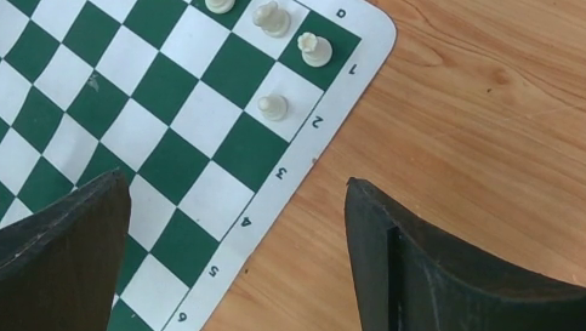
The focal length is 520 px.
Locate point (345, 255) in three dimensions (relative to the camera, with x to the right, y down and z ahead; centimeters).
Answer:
(2.9, 5.0, 30.3)

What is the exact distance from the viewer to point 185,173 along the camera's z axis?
330mm

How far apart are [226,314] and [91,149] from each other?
143 millimetres

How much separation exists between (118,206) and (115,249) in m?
0.011

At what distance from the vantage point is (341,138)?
0.306 meters

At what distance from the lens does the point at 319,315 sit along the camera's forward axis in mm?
306

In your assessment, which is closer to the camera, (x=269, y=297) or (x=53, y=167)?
(x=269, y=297)

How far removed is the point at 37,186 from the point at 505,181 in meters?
0.305

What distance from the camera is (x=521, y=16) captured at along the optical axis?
0.923ft

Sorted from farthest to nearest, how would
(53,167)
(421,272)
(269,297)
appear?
1. (53,167)
2. (269,297)
3. (421,272)

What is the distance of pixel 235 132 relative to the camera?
0.322 meters

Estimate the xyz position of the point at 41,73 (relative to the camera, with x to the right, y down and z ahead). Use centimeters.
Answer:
(-18.4, -6.7, 36.3)

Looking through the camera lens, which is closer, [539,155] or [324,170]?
[539,155]

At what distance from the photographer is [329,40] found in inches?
12.11

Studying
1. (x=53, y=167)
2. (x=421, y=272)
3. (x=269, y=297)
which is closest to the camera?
(x=421, y=272)

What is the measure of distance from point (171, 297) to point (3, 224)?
14.6cm

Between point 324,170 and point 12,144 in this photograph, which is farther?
point 12,144

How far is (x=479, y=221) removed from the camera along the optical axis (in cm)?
28.5

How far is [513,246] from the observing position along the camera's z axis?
0.920 ft

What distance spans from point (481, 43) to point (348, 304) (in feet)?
0.532

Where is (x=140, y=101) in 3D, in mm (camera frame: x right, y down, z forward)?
(-103, -43, 341)

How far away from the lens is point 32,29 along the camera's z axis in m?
0.368

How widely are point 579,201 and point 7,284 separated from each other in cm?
27.0
